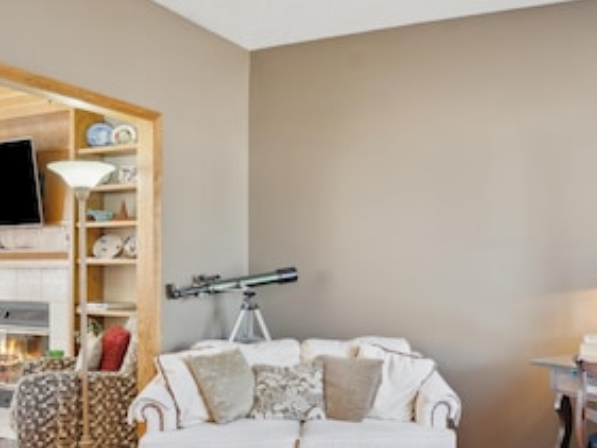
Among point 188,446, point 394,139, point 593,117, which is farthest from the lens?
point 394,139

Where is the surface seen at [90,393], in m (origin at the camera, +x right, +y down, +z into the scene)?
(-1.25, 1.05, 3.78)

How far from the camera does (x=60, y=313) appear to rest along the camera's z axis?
537 centimetres

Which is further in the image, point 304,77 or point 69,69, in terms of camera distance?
point 304,77

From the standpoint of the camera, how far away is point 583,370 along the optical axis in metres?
2.56

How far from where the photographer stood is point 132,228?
4793mm

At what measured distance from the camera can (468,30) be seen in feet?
12.9

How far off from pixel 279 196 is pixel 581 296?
87.3 inches

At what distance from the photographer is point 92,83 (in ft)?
11.5

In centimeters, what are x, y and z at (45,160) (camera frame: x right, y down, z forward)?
(-211, -51, 553)

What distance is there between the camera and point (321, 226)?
436cm

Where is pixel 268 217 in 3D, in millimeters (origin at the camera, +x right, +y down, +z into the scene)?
(-194, -28, 4572)

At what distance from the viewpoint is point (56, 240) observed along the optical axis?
218 inches

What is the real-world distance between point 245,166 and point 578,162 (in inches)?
93.3

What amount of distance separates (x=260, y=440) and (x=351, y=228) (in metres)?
1.75

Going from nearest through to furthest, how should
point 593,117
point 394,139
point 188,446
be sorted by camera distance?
point 188,446 < point 593,117 < point 394,139

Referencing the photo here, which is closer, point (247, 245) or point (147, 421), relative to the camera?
point (147, 421)

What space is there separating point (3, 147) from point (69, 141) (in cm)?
69

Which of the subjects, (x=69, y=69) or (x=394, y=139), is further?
(x=394, y=139)

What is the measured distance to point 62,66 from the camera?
11.0 ft

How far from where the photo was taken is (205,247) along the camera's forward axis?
4.23 meters

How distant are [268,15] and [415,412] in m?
2.64

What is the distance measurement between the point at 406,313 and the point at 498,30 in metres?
1.90
